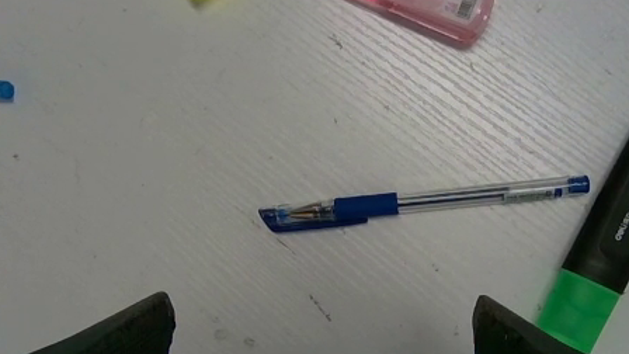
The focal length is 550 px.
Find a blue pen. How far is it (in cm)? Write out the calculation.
Position in the image: (339, 212)
Edge pixels: (264, 222), (588, 181)
Size in pixels = √((588 - 264)² + (222 - 181)²) = 327 px
Physical size ≈ 14.7 cm
Depth = focal length × physical size / size in pixels = 550 × 14.7 / 327 = 24.7 cm
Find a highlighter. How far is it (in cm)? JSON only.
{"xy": [604, 254], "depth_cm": 23.1}
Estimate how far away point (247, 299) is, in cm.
27.2
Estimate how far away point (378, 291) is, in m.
0.262
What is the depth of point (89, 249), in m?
0.283
